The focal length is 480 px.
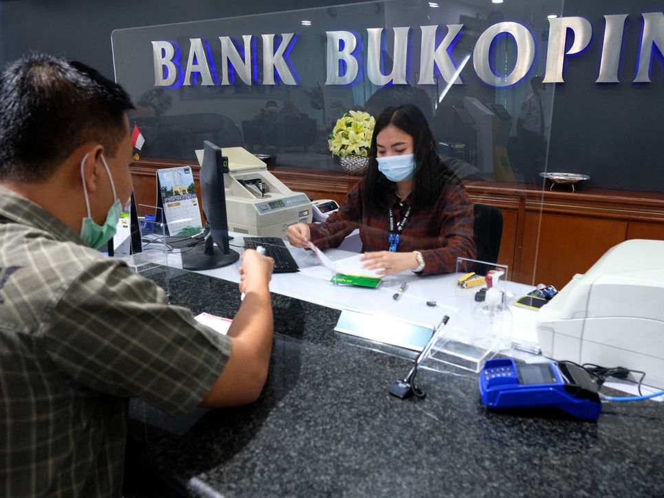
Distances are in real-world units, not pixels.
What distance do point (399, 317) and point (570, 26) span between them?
2563mm

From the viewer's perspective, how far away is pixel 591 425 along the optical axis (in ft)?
2.94

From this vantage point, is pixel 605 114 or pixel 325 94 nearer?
pixel 325 94

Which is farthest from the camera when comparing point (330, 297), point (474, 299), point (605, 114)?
point (605, 114)

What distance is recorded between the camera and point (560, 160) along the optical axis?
319cm

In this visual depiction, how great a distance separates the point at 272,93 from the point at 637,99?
2232mm

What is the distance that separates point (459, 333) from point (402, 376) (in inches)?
10.0

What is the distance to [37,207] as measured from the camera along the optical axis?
0.82 meters

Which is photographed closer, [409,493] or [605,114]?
[409,493]

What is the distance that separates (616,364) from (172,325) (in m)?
0.96

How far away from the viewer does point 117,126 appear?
0.93 m

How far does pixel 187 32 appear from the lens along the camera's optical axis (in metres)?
2.50

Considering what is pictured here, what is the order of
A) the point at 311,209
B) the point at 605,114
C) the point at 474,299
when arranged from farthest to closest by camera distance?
the point at 605,114
the point at 311,209
the point at 474,299

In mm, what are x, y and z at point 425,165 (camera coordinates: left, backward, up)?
(-348, -1793, 312)

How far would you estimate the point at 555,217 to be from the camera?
287 cm

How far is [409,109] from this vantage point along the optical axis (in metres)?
1.74

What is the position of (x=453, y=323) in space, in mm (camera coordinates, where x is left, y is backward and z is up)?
(-324, -1278, -198)

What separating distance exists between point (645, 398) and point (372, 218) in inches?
48.5

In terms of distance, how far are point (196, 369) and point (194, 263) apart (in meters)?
1.11

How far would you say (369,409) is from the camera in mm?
934

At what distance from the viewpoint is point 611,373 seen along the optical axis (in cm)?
105

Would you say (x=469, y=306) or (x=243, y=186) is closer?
(x=469, y=306)

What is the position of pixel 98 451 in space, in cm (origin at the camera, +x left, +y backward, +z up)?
(39, -82, -34)
